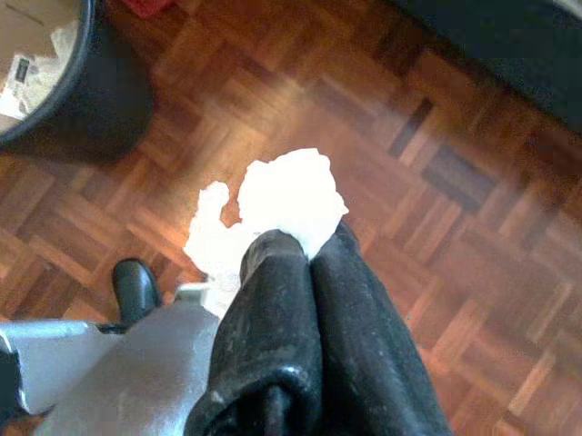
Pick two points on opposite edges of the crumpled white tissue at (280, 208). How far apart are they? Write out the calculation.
Real size ≈ 4.7 cm
Endpoints: (196, 263), (332, 175)
Apparent size = √((332 − 196)² + (263 − 175)²) = 162 px
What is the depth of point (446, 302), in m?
0.66
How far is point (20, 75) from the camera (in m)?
0.50
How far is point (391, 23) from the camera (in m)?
0.65
